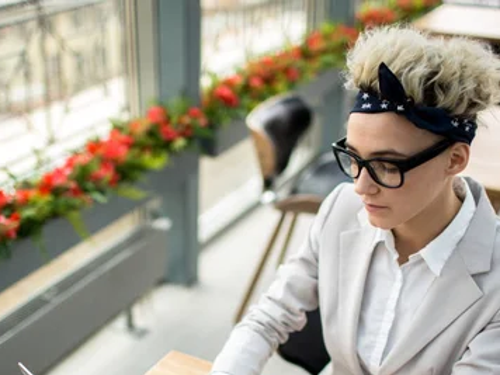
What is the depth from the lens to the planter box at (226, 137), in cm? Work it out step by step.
Edge pixels: (200, 150), (246, 125)
Actual size across the view ~ 22.5 cm
Apparent size = sqrt((246 - 200)**2 + (150 - 125)**2) = 52 px
Focal length ~ 760 px
Depth = focal length * actual size / apparent size = 760 * 22.5 / 52 = 328.8 cm
